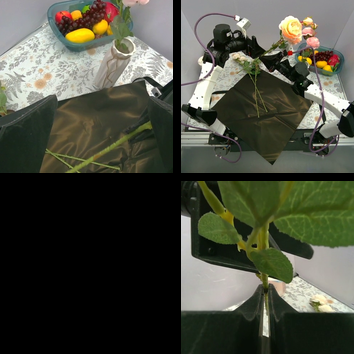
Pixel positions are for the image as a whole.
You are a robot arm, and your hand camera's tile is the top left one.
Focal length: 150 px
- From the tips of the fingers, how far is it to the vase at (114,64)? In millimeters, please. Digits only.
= 325
